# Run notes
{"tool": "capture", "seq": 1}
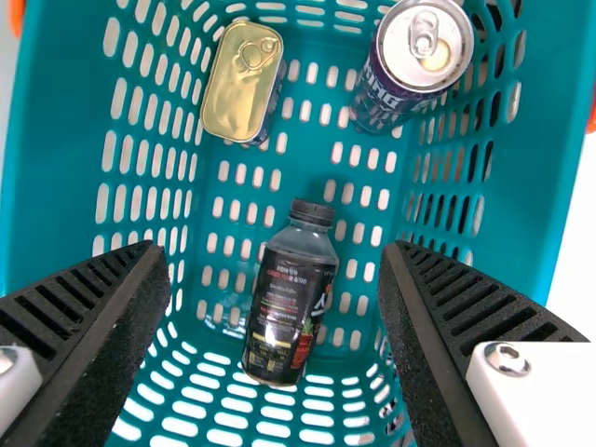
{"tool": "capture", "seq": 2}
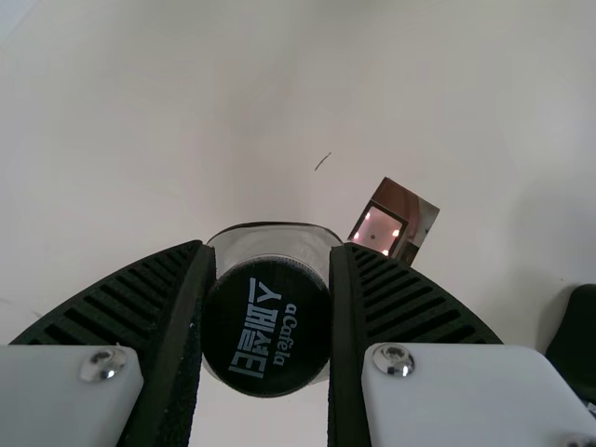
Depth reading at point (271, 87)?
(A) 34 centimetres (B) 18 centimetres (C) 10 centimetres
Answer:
A
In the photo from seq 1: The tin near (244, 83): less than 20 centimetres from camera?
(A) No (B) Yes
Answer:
A
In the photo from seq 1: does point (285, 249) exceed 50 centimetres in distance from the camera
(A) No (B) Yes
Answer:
A
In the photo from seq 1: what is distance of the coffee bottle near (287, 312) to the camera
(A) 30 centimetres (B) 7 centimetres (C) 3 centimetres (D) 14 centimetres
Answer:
A
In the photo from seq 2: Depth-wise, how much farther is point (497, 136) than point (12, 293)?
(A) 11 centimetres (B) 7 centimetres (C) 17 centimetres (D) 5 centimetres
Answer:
D
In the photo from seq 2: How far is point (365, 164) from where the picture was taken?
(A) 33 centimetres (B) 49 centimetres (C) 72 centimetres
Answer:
A
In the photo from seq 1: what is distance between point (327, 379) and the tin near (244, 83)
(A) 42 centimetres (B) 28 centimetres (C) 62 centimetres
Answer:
B
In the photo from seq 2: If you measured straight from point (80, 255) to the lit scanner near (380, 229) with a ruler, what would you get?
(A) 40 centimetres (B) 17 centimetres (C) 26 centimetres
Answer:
C
